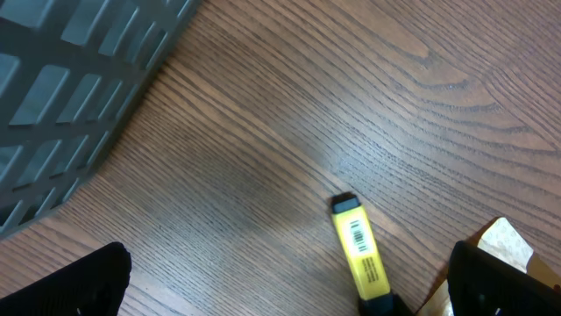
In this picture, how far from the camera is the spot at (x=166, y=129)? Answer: roughly 0.225 m
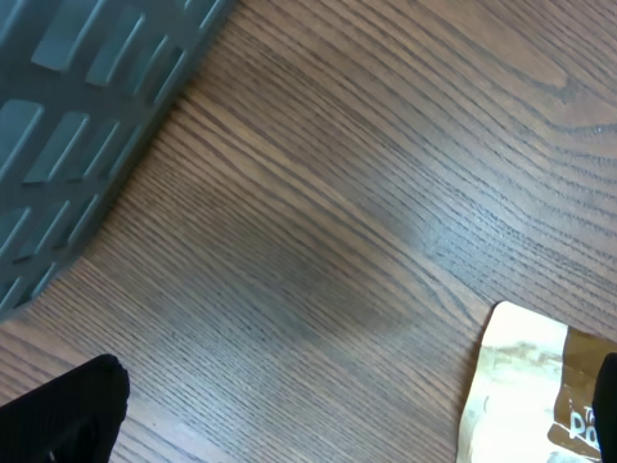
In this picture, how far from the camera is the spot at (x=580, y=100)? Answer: roughly 0.208 m
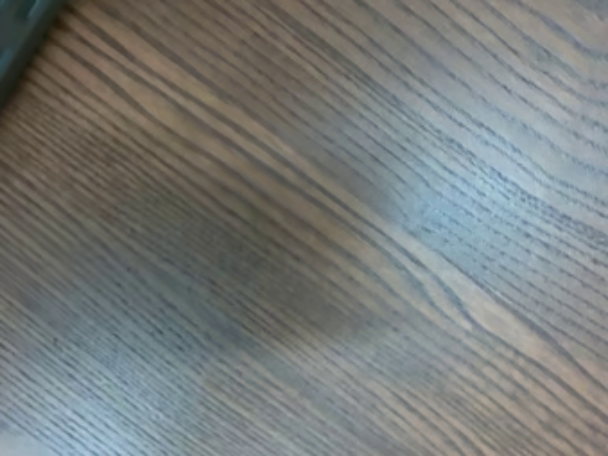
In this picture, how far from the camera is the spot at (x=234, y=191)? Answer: roughly 0.228 m
